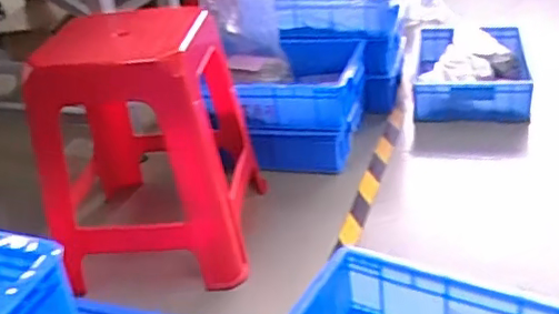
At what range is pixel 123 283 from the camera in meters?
1.22

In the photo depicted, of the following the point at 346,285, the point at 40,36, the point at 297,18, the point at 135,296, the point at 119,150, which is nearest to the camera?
the point at 346,285

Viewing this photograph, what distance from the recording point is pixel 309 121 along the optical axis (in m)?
1.39

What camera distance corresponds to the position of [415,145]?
59.88 inches

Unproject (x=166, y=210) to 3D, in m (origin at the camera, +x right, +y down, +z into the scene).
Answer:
(-0.254, 0.120, 1.460)

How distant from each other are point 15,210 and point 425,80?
116.8cm

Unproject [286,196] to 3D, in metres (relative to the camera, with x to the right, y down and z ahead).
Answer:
(0.016, 0.090, 1.455)

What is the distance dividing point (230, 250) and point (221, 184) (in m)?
0.14

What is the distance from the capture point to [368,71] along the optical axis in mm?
1487

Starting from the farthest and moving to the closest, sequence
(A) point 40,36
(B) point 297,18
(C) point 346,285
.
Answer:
(A) point 40,36, (B) point 297,18, (C) point 346,285

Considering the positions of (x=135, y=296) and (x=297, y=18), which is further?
(x=297, y=18)

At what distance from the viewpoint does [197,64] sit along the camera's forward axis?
3.764 ft

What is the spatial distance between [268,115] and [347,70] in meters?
0.22

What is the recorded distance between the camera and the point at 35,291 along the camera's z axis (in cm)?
43.1

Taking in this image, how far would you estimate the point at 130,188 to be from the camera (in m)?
1.46

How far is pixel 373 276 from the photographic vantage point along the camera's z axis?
86.8 centimetres

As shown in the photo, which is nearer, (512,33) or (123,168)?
(123,168)

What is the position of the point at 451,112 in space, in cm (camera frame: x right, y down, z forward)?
(41.7, -10.8, 151.5)

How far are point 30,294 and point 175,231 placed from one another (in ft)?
2.23

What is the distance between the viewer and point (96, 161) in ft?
4.53

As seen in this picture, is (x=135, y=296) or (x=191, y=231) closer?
(x=191, y=231)

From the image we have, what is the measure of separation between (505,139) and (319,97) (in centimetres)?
48.5

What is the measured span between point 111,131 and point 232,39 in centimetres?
34.0
